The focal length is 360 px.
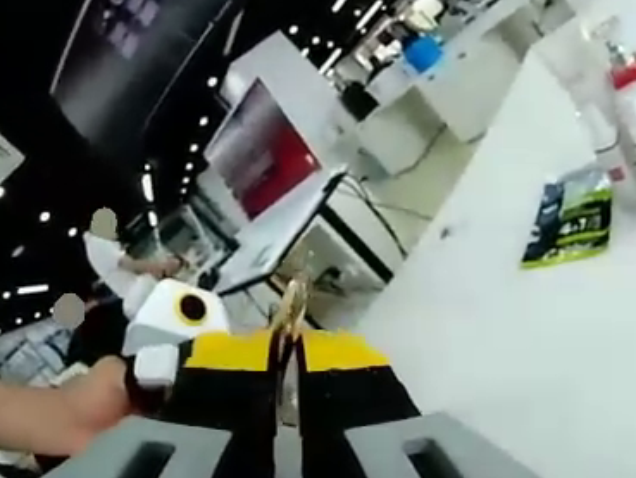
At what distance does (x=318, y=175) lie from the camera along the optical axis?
0.675 meters

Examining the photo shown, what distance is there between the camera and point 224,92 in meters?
4.607

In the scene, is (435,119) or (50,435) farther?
(435,119)

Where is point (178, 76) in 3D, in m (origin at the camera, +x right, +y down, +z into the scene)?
(-0.279, -0.318, 0.637)

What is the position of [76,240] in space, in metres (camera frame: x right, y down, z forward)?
(-3.509, 0.172, 4.535)

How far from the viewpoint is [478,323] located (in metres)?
0.364

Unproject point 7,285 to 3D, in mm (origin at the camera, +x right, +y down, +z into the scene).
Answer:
(-4697, 1003, 4118)

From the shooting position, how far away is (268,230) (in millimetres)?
714

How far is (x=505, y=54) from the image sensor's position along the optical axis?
2271mm

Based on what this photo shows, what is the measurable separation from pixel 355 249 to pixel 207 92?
4.650m

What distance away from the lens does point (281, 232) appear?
63.1 centimetres

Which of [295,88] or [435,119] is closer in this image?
[435,119]

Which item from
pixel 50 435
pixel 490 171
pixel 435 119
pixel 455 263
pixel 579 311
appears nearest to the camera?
pixel 50 435

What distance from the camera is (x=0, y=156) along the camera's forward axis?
73.38 inches

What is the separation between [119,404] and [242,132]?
2.127 feet

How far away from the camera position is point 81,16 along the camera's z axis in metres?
0.598

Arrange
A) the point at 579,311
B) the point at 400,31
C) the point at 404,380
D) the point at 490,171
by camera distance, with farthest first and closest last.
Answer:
the point at 400,31, the point at 490,171, the point at 404,380, the point at 579,311

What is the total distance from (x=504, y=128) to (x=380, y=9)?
183.89 inches

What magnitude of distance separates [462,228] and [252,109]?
0.464m

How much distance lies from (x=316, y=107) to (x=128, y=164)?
3.872 meters

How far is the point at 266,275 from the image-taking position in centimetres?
53.1

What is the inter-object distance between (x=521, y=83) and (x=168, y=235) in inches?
177.40

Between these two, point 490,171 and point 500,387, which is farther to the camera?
point 490,171
